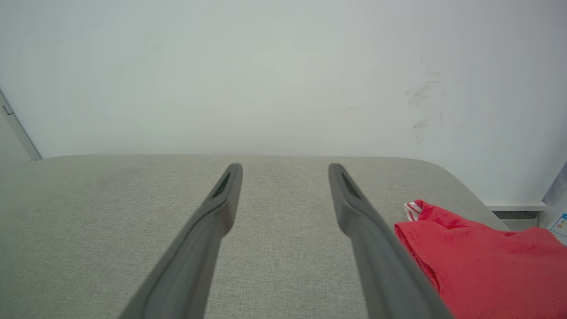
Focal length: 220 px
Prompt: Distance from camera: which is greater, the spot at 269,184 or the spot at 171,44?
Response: the spot at 171,44

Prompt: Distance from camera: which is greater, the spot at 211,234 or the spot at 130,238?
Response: the spot at 130,238

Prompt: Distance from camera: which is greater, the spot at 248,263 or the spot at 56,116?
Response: the spot at 56,116

